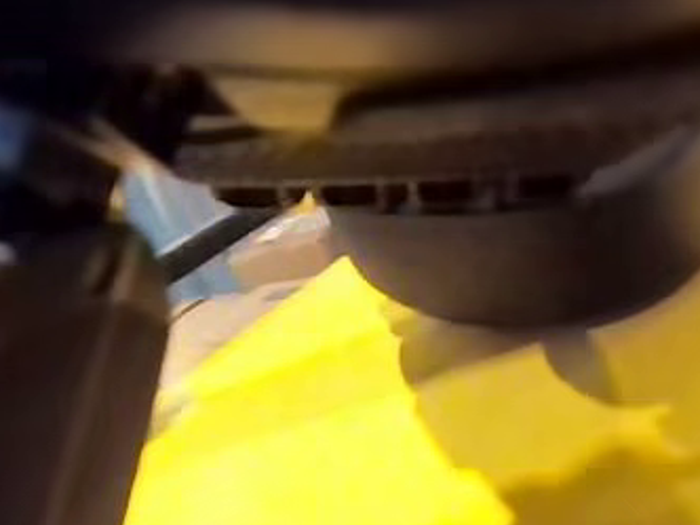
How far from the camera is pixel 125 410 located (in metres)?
0.063

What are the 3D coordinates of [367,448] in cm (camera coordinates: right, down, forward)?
(0.4, 4.5, 15.1)

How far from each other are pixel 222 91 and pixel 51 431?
0.109 feet

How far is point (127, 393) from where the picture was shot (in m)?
0.063

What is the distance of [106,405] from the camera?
0.196 feet

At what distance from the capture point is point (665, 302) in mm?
150

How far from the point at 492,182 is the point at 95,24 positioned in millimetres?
60

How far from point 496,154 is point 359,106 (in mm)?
16

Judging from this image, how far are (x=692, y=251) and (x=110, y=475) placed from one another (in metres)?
0.139

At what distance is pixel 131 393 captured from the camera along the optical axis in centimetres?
6.3

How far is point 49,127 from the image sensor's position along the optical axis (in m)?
0.054

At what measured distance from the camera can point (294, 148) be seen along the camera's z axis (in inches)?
2.60

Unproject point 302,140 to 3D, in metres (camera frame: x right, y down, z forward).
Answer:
(-0.005, -0.012, 0.065)

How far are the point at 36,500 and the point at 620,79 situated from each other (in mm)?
62

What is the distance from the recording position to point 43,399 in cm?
5.3

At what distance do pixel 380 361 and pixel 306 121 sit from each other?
0.127m

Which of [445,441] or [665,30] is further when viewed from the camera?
[445,441]

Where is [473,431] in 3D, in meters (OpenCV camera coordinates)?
(0.027, 0.037, 0.137)

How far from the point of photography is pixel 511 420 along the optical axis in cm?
13.5

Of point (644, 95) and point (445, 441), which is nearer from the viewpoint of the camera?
point (644, 95)
